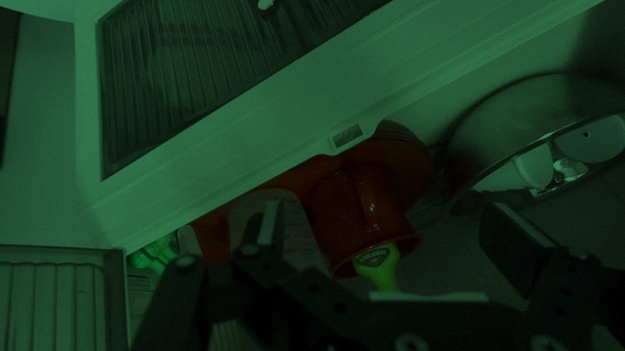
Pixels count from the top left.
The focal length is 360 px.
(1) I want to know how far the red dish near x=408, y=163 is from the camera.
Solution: 12.9 in
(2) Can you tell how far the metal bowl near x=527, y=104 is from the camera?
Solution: 11.2 in
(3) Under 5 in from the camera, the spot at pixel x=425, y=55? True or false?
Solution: false
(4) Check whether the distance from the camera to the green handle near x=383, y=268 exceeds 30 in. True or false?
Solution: false
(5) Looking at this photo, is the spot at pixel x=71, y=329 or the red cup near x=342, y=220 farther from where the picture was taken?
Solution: the red cup near x=342, y=220
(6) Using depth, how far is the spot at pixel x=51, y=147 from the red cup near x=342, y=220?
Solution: 41.9 in
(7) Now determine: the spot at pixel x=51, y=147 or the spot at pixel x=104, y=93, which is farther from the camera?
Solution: the spot at pixel x=51, y=147
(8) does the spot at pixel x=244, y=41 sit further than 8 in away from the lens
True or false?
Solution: true
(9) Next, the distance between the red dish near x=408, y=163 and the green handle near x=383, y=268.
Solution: 3.8 in
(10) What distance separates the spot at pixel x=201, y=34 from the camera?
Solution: 12.4 in
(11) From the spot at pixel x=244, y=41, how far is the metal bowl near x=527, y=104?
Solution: 9.1 in
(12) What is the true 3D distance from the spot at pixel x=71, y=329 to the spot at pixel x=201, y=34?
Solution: 9.7 in
